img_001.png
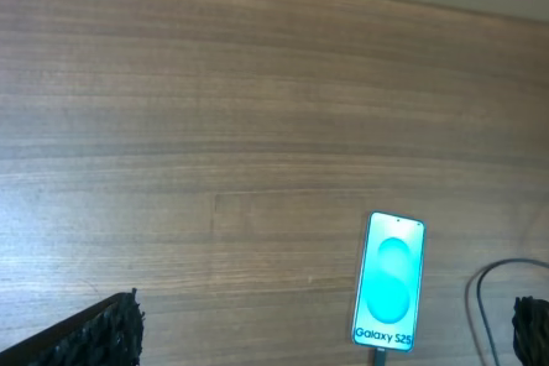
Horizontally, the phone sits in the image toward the right.
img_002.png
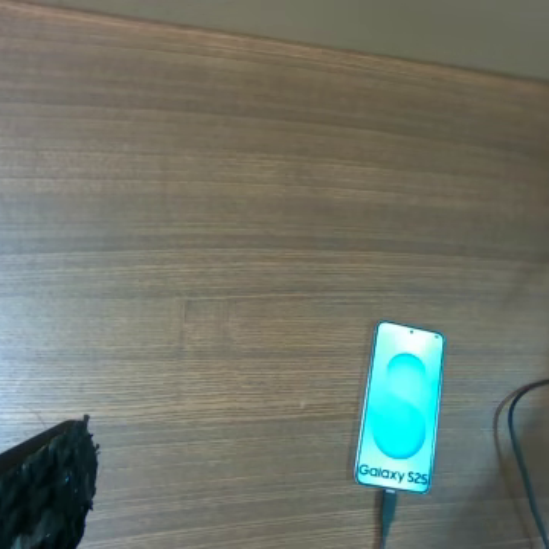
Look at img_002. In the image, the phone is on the right.
